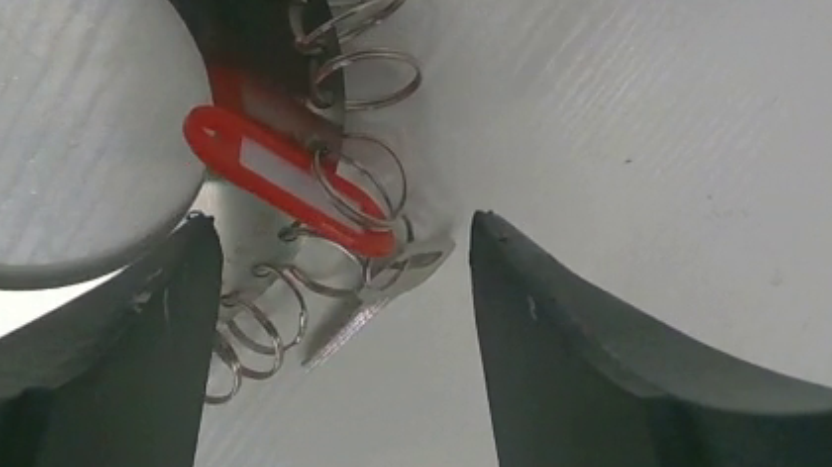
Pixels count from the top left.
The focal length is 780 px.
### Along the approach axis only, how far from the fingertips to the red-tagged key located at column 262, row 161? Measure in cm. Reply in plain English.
Projected onto the approach axis, the distance from the fingertips to the red-tagged key located at column 262, row 161 comes to 1.9 cm.

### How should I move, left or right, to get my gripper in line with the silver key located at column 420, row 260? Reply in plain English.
To line up with the silver key located at column 420, row 260, the gripper must shift right.

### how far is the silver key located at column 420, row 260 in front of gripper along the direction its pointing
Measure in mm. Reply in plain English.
To be level with the silver key located at column 420, row 260, the gripper must still advance 16 mm.

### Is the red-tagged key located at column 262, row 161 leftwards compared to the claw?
Yes.

